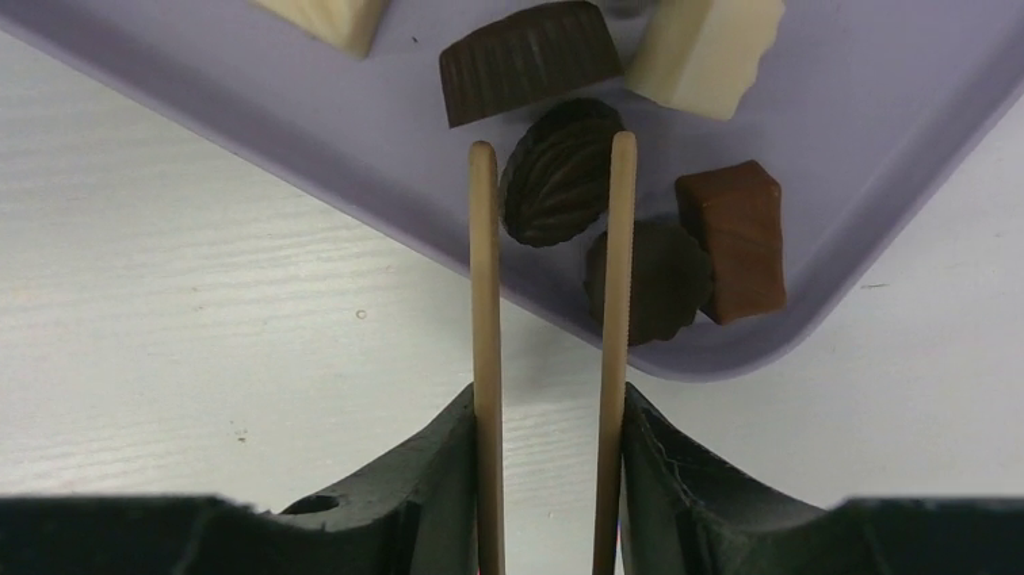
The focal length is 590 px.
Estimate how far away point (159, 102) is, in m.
0.111
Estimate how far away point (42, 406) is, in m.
0.153
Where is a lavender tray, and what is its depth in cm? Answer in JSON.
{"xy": [891, 75], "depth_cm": 13.4}
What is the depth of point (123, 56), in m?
0.113
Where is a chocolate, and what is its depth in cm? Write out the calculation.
Pixel: (541, 53)
Edge pixels: (442, 83), (608, 32)
Apparent span = sqrt((608 - 442)^2 + (83 - 32)^2) = 174 px
Real span ≈ 3.3 cm
Depth = focal length * real span / apparent span = 590 * 3.3 / 174 = 11.2 cm
